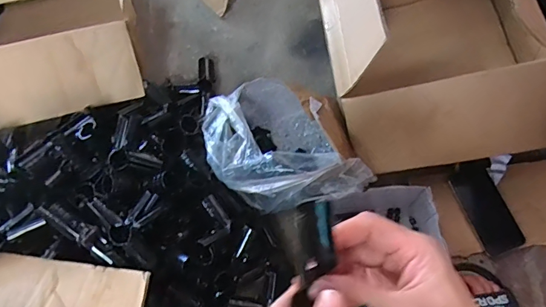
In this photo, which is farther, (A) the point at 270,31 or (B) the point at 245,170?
(A) the point at 270,31

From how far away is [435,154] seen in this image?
2.187ft

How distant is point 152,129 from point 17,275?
284 millimetres

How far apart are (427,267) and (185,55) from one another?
73.0cm

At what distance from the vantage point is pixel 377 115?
2.126ft

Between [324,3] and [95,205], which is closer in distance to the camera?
[95,205]

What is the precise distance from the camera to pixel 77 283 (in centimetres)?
57.3

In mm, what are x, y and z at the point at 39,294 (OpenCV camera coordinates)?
(-307, 185, 566)

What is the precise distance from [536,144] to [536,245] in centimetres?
17.2

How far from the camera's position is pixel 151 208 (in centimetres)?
61.1

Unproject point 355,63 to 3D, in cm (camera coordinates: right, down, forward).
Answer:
(12.0, -13.2, 61.6)

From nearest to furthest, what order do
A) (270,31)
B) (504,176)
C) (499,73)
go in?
(499,73) < (504,176) < (270,31)

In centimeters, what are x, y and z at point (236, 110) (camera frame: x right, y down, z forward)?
(-5.7, -6.8, 67.3)

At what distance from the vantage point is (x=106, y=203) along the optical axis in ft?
2.034

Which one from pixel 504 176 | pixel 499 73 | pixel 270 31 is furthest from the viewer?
pixel 270 31

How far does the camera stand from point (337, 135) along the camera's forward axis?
2.105ft

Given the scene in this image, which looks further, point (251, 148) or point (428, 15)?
point (428, 15)

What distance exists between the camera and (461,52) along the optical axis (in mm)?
766

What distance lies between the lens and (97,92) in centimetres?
75.9

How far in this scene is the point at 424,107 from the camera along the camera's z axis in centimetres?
63.1

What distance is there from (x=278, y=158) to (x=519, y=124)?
367 mm

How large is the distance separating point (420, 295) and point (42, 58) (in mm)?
708

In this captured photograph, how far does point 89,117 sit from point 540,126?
69.2cm
